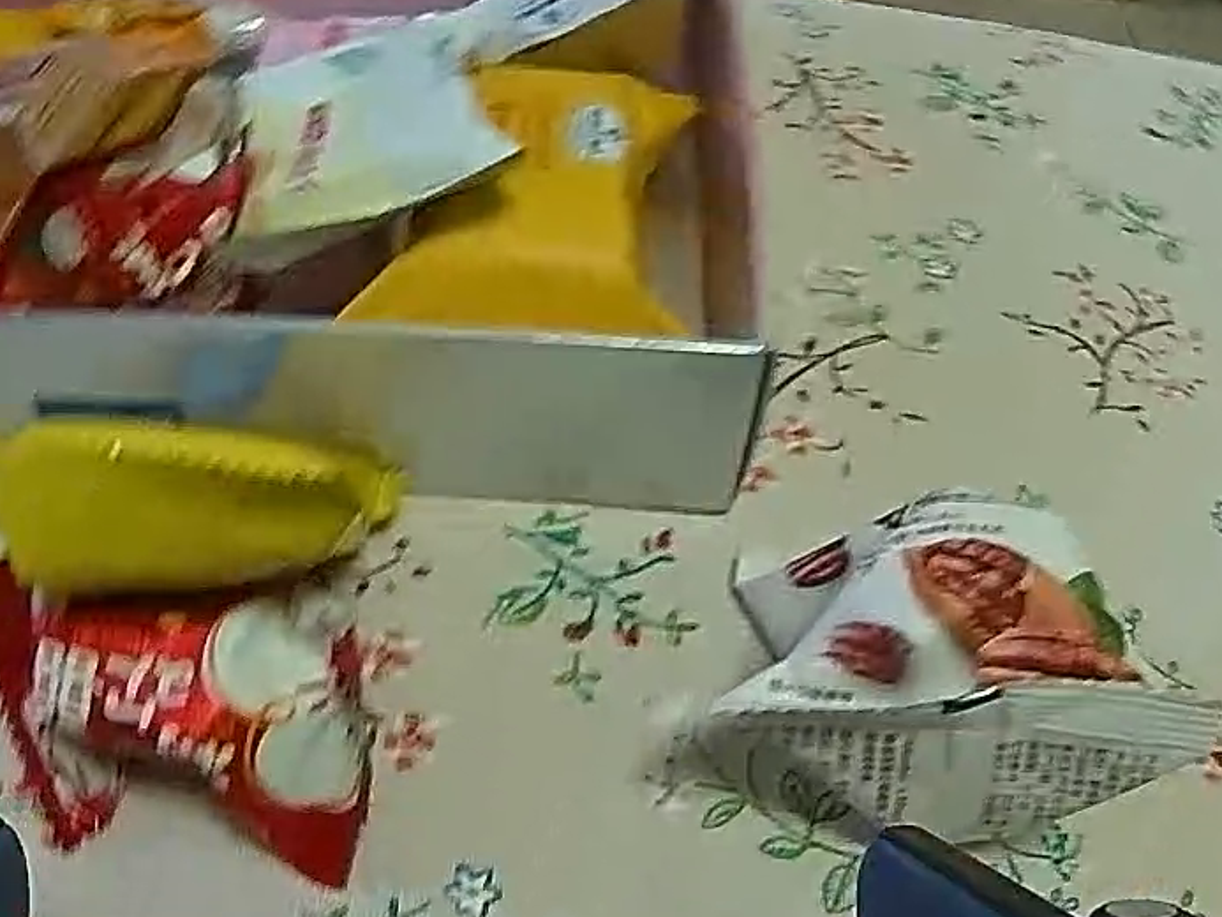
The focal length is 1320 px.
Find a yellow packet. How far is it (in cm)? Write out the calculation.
Position in the image: (99, 505)
Edges: (186, 423), (190, 589)
Apparent span = sqrt((190 - 186)^2 + (589 - 423)^2) = 166 px
Real span ≈ 2.5 cm
Depth = focal length * real span / apparent span = 1320 * 2.5 / 166 = 19.9 cm
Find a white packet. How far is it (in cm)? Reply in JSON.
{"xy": [953, 688], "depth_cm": 18.9}
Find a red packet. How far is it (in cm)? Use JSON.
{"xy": [237, 695], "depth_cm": 19.9}
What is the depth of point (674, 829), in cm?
21.8
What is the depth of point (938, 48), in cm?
36.9
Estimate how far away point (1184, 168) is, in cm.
33.7
